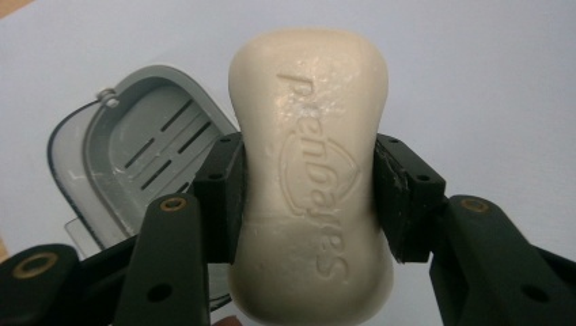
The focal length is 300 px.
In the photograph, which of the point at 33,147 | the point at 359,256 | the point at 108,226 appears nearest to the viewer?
the point at 359,256

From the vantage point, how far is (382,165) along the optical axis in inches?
3.65

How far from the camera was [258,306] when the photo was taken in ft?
0.291

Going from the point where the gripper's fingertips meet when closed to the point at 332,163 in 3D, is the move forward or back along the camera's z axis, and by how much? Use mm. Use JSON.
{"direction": "back", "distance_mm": 17}

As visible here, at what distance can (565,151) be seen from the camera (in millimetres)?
200

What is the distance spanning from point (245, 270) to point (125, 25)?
20.3cm

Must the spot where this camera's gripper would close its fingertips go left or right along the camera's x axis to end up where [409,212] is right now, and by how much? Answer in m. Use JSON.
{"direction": "right", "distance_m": 0.027}

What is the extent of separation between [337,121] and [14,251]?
21.7 cm

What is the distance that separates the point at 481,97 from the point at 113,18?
0.871 ft

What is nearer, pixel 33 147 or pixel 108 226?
pixel 108 226

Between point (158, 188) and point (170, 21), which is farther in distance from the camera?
point (170, 21)

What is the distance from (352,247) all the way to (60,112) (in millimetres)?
212

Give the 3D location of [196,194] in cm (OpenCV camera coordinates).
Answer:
(-2.4, 0.8, 7.7)

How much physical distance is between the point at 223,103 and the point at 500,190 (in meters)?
0.194

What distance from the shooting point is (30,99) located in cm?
19.7

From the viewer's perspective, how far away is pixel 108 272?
2.68 inches

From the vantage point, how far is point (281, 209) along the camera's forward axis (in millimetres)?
89

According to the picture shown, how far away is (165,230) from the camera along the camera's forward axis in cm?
6.5

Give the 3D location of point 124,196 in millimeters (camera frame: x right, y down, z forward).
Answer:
(-90, 18, 161)

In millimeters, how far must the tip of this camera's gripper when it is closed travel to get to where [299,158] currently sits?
18

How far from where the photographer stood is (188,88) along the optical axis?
0.144m

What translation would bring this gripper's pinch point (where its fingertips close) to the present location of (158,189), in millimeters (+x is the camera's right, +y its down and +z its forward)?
(-76, 19, 54)

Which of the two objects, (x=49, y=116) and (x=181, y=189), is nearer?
(x=181, y=189)

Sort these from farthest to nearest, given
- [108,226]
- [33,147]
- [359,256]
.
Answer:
[33,147], [108,226], [359,256]

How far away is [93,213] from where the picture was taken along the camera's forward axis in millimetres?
146

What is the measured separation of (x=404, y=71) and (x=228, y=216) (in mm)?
179

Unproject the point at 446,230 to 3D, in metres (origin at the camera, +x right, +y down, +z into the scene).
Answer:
(0.039, 0.016, 0.072)
